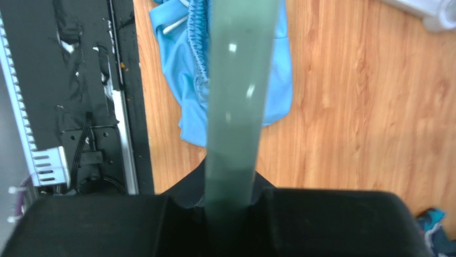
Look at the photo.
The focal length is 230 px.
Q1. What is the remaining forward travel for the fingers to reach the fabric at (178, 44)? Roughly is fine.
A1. Around 0.19 m.

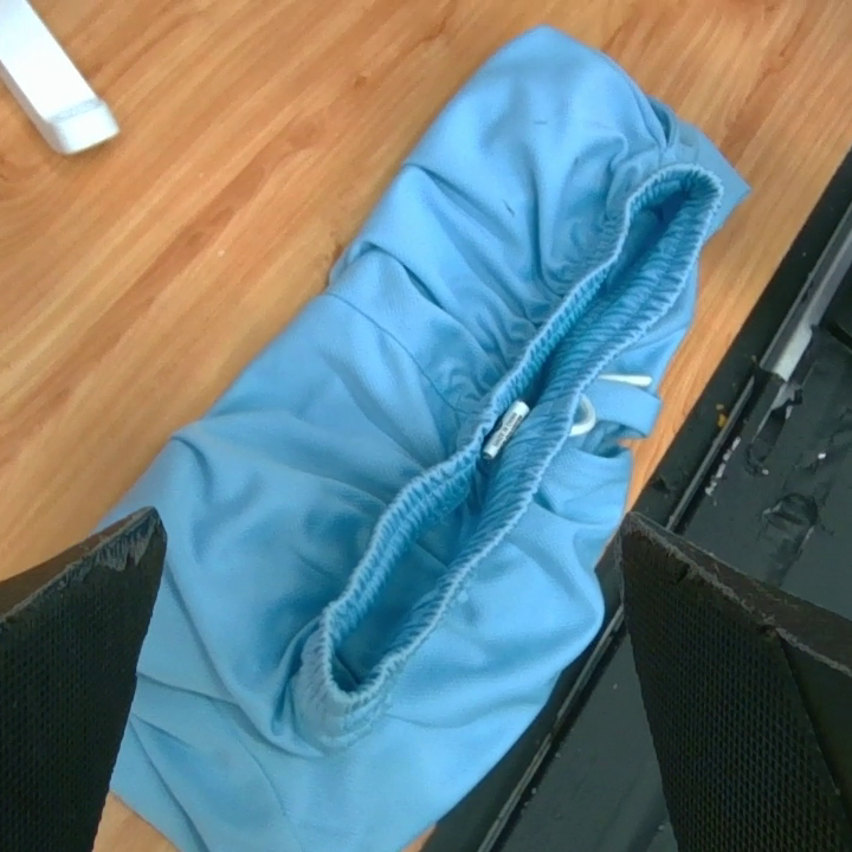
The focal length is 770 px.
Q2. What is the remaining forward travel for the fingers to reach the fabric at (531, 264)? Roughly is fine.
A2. Around 0.24 m.

